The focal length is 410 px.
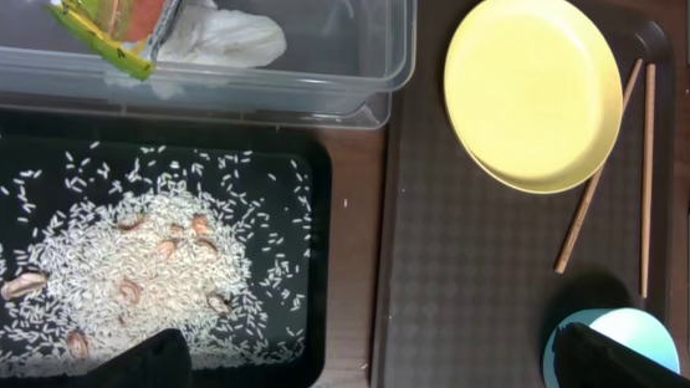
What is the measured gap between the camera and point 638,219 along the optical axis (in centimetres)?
39.3

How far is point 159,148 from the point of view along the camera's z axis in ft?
1.027

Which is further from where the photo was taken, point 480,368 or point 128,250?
point 480,368

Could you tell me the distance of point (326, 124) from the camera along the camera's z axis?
33.9cm

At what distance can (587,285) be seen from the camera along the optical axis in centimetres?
37.6

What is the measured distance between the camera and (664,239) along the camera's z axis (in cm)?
39.5

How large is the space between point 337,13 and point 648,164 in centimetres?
34.5

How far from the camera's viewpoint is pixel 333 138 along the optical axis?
34.0 cm

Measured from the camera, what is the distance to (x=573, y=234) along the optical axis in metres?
0.373

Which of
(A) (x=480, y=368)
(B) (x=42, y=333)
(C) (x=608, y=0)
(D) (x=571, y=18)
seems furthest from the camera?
(C) (x=608, y=0)

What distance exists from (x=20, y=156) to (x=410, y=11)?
0.936 ft

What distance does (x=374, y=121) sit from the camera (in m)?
0.345

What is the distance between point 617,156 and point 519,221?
0.439 ft

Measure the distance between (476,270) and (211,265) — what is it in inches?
8.84

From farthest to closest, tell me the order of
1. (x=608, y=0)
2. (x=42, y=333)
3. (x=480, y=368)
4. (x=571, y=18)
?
(x=608, y=0) → (x=571, y=18) → (x=480, y=368) → (x=42, y=333)

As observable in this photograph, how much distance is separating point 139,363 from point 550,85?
408 mm

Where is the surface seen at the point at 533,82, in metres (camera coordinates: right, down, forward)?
(0.181, -0.107, 0.378)

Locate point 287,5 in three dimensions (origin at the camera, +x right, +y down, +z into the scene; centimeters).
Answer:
(-4.7, -15.5, 34.0)

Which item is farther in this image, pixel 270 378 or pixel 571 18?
pixel 571 18

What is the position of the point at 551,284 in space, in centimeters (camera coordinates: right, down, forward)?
(19.6, 8.5, 36.9)

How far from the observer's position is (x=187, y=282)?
0.309 metres

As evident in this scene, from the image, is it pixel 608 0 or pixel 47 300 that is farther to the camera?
pixel 608 0

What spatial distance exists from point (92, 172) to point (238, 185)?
102 mm
